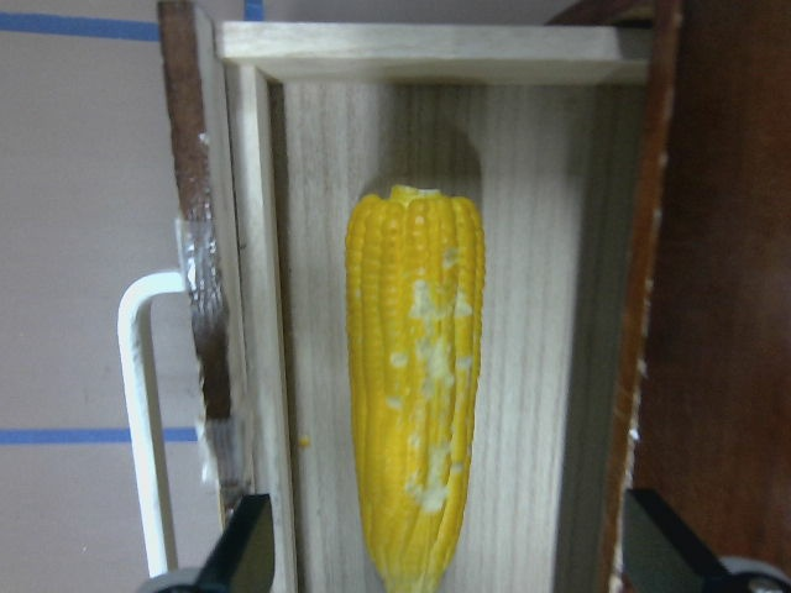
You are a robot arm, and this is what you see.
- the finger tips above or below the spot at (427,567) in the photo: above
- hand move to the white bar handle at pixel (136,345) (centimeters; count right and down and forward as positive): [-10.5, -3.6, 4.6]
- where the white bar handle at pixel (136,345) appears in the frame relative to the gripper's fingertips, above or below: above
